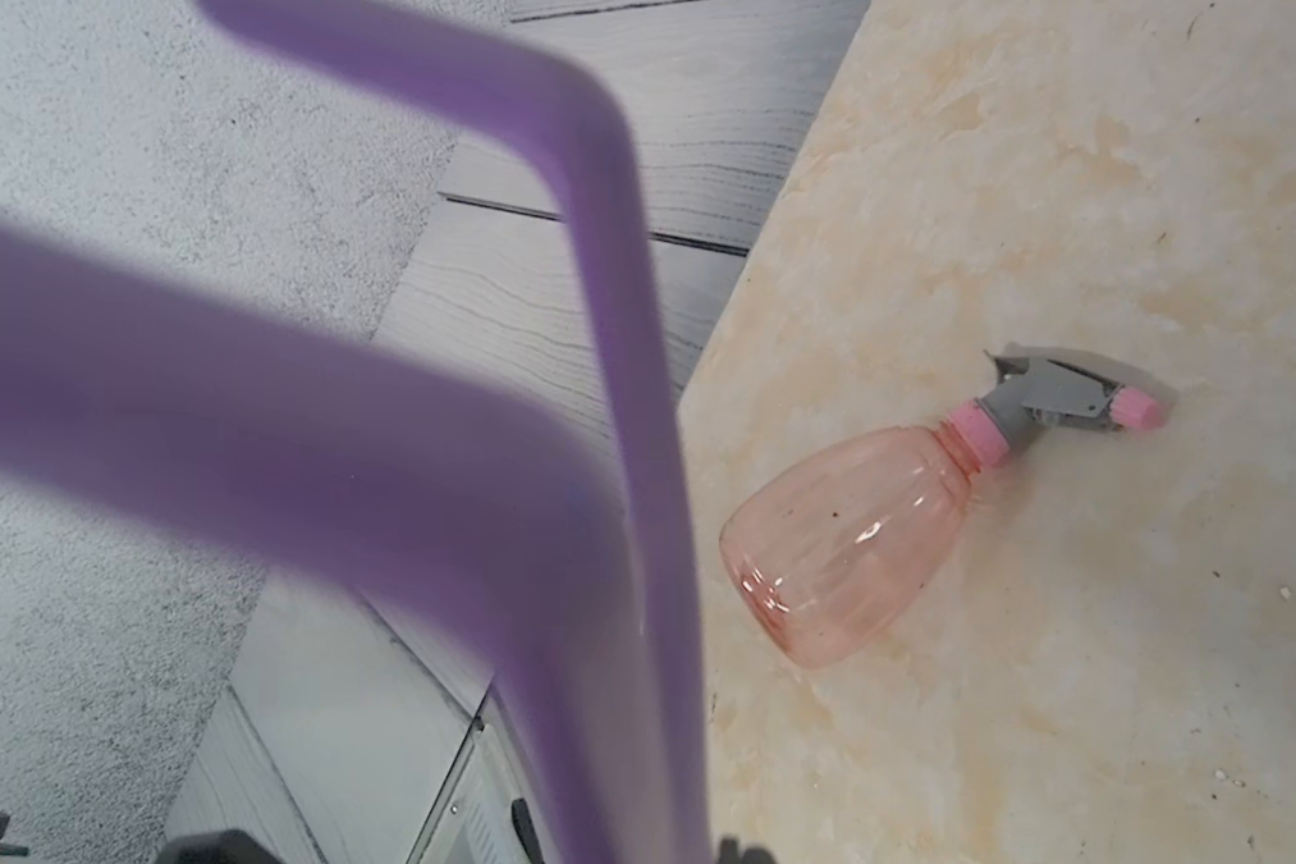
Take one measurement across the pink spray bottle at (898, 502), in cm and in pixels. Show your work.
Physical span ≈ 18.5 cm
Opposite edges: (751, 611), (1087, 364)
Span in pixels = √((1087 - 751)² + (611 - 364)²) = 417 px
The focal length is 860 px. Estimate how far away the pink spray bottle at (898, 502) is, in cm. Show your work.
Distance = focal length · physical span / span in pixels = 860 · 18.5 / 417 = 38.2 cm
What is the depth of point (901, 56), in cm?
59.2
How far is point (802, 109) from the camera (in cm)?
68.3
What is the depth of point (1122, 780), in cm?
32.4
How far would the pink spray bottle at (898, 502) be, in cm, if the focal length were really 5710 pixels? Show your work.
Distance = focal length · physical span / span in pixels = 5710 · 18.5 / 417 = 253.3 cm
